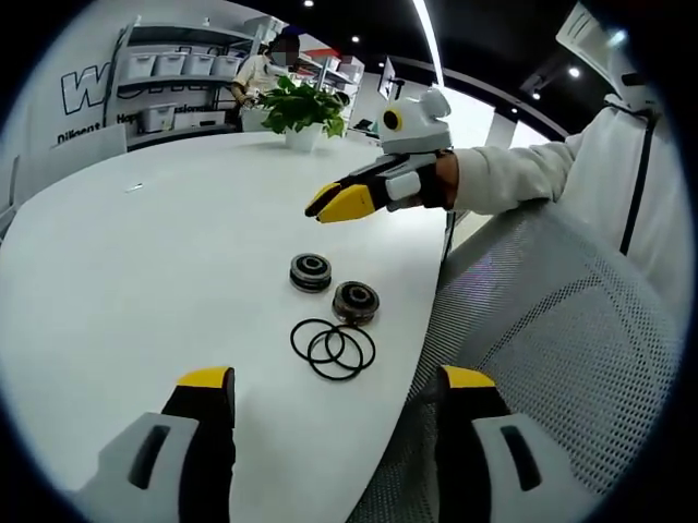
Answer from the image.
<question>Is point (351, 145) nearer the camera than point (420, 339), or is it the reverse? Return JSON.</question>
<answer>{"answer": "point (420, 339)"}</answer>
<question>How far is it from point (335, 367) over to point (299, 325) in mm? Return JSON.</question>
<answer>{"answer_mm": 48}</answer>
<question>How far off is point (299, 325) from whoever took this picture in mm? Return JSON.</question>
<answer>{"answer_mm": 189}</answer>
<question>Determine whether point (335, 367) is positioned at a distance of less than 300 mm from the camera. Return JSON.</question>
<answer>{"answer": true}</answer>
